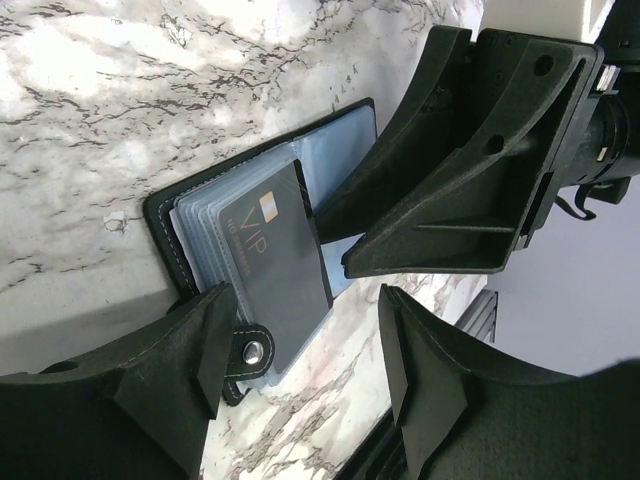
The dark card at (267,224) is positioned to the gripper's left.
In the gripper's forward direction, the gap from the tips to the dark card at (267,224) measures 2.9cm.
